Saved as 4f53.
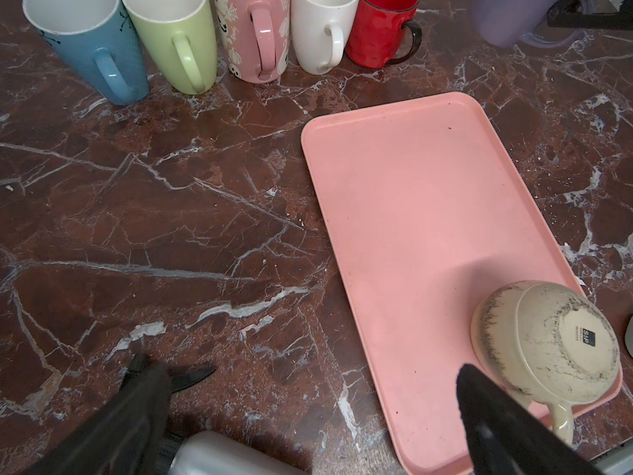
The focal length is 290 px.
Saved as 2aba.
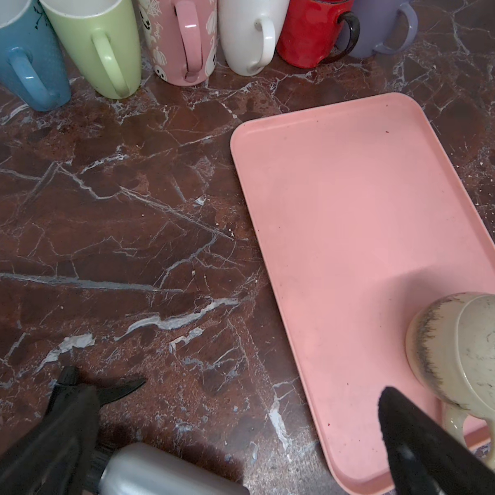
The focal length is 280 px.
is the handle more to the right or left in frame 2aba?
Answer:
left
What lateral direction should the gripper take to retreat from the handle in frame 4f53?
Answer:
right
